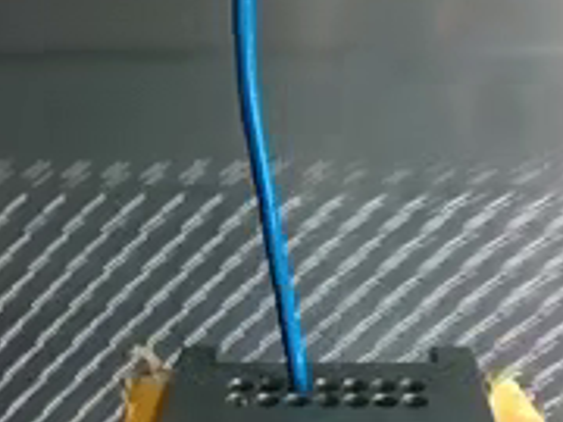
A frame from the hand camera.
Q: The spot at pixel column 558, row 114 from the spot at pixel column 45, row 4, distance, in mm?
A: 243 millimeters
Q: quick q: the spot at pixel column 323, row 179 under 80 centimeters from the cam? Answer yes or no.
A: yes
